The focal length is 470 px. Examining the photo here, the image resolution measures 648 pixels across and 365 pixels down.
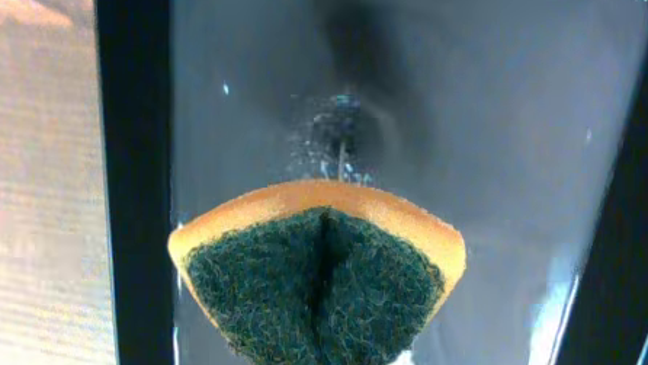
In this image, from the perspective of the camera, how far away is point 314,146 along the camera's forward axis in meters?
0.188

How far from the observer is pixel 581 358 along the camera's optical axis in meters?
0.191

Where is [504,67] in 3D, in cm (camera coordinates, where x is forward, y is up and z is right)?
(17.4, 4.2, 6.6)

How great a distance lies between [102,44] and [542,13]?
0.148m

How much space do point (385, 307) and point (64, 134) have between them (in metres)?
0.170

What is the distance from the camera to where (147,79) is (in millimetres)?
171

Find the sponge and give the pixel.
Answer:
(314, 288)

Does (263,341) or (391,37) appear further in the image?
(391,37)

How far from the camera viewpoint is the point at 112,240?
0.162 metres

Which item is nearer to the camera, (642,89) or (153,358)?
(642,89)

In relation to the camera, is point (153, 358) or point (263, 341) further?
point (153, 358)

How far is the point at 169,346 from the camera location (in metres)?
0.215

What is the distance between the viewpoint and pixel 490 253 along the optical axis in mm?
196

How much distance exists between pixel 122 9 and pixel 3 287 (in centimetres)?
15.5

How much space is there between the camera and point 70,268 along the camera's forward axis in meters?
0.215

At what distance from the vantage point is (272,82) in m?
0.182

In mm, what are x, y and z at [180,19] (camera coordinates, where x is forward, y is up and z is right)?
(178, 61, -54)

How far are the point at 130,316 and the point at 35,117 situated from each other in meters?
0.092
